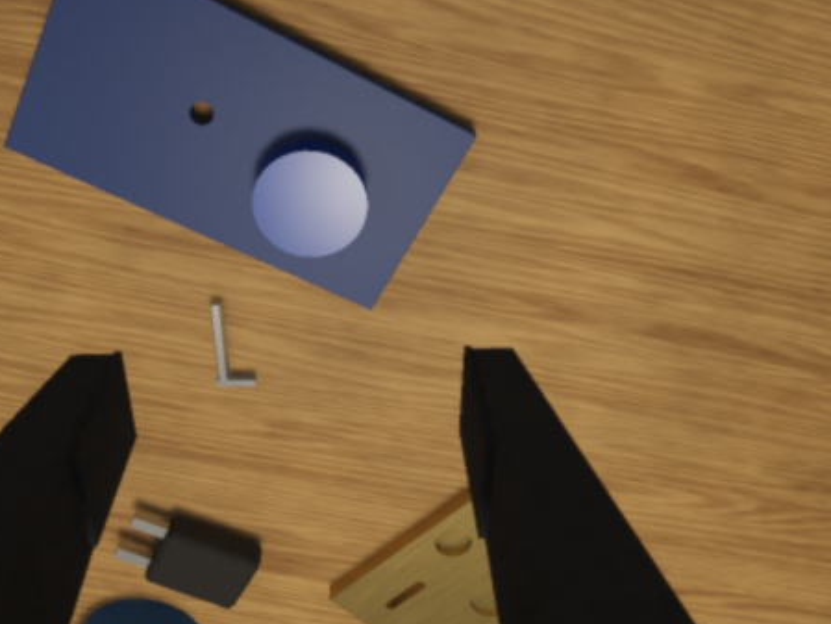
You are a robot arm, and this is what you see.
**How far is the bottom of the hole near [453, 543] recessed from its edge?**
0.5 centimeters

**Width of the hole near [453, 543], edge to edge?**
1.8 centimeters

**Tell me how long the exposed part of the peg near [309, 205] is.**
1.2 centimeters

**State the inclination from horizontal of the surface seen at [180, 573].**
0°

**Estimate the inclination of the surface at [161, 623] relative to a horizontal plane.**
90°

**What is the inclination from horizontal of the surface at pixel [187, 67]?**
0°

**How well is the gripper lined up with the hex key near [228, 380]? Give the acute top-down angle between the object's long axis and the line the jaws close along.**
90°

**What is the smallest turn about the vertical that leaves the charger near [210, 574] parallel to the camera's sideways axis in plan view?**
30°

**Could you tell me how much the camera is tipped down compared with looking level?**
59°

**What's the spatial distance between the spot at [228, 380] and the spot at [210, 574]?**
10.6 centimeters

